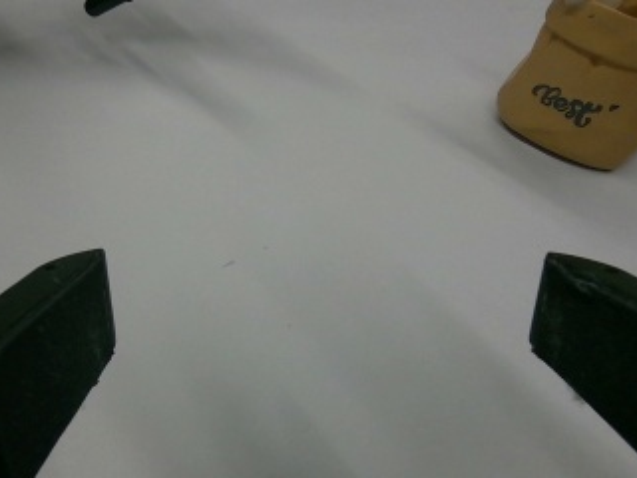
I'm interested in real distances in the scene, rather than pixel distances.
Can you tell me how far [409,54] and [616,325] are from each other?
290mm

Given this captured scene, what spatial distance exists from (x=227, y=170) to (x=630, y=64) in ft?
0.640

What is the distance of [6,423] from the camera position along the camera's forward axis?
0.054 metres

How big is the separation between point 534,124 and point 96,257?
24.1 cm

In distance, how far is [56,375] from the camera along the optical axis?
6.6 cm

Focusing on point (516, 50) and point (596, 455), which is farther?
point (516, 50)

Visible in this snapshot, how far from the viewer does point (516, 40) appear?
1.121 feet

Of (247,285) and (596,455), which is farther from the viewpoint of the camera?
(247,285)

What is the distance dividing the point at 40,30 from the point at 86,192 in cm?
21.5

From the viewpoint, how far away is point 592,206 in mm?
229

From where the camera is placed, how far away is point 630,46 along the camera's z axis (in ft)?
0.651

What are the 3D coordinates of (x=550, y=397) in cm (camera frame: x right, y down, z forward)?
(8.4, 5.8, 16.4)

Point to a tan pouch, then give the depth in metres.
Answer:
(600, 84), 0.214 metres

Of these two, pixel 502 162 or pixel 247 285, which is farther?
pixel 502 162

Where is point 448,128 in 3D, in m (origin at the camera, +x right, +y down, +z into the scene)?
(0.078, -0.067, 0.267)

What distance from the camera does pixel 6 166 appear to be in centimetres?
23.2

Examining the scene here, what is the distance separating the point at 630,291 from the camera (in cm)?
7.7

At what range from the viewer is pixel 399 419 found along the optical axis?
0.156 meters
